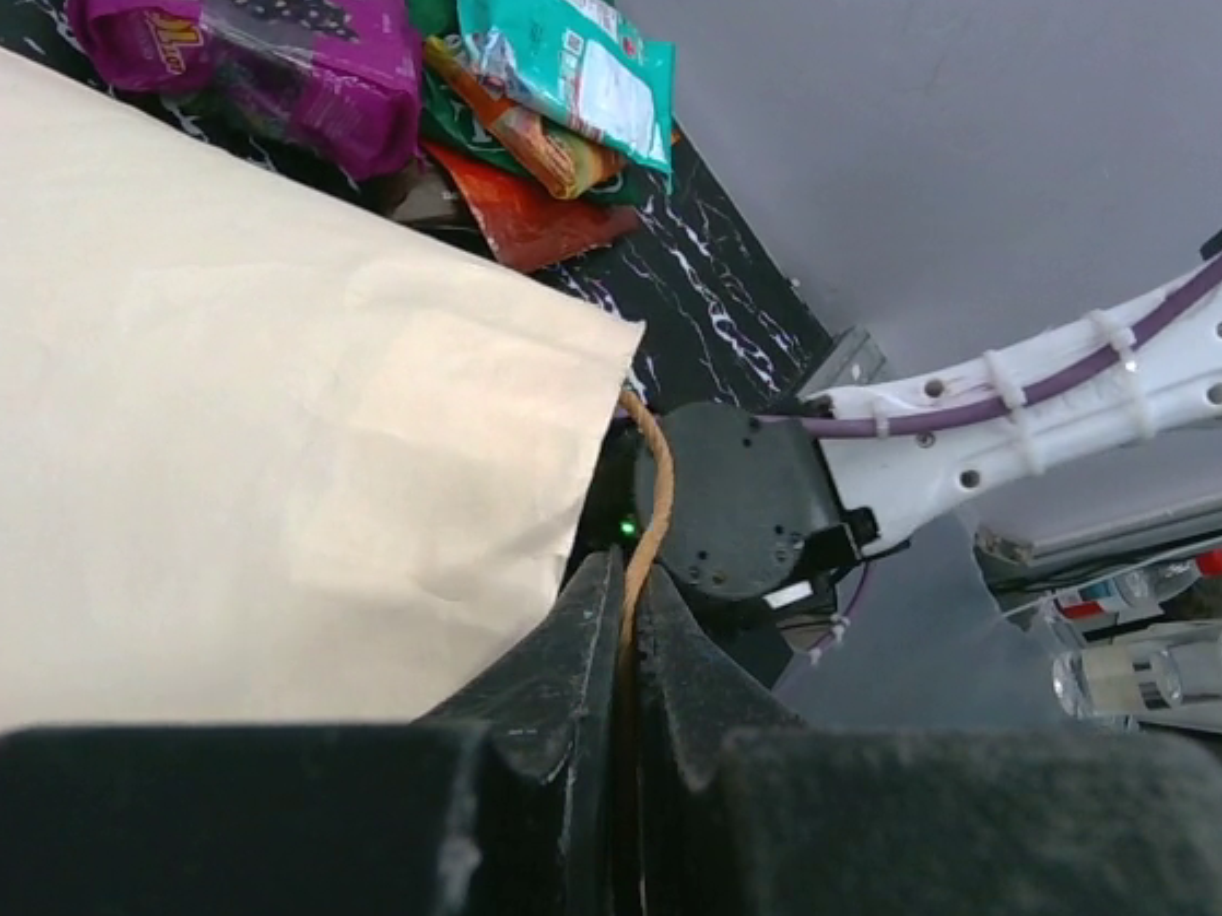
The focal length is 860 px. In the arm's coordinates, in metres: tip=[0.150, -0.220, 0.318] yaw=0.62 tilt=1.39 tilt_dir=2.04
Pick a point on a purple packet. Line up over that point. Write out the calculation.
Purple packet: at (300, 40)
Going straight down, the gripper lands at: (182, 750)
Error right in the image ≈ -0.040 m, ignoring height (the point only appears right of the landing spot because of the viewpoint)
Error up in the image ≈ 0.320 m
Image right, in the arm's axes = (cos(yaw), sin(yaw)) = (cos(0.62), sin(0.62)) = (0.814, 0.581)
Image up, in the arm's axes = (-sin(yaw), cos(yaw)) = (-0.581, 0.814)
Move = error right × image right + error up × image up = -0.040 × (0.814, 0.581) + 0.320 × (-0.581, 0.814) = (-0.218, 0.237) m
New position = tip + move = (0.150, -0.220) + (-0.218, 0.237) = (-0.068, 0.017) m
Distance to move = √((-0.218)² + 0.237²) = 0.322 m
Lined up before the move (within 0.02 m)? 0.322 ≥ 0.02, so no
